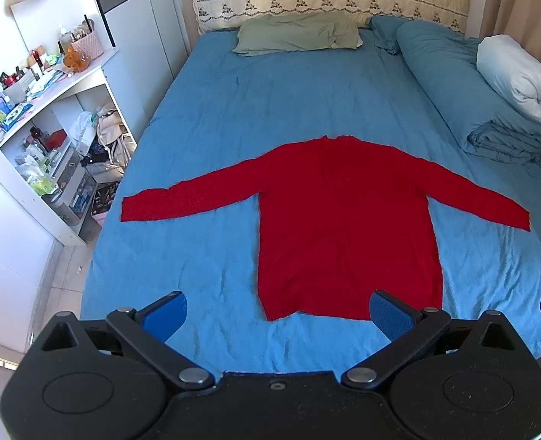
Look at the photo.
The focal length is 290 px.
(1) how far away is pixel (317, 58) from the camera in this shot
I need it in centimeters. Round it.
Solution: I'd estimate 116 cm.
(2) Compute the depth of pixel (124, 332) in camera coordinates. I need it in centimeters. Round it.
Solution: Approximately 8 cm.
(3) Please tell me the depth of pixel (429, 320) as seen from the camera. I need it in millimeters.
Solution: Around 82 mm.
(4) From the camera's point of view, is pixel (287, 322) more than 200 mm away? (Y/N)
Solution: Y
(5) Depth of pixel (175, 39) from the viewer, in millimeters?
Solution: 1445 mm.
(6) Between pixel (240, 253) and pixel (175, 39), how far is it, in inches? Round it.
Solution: Approximately 62 in.
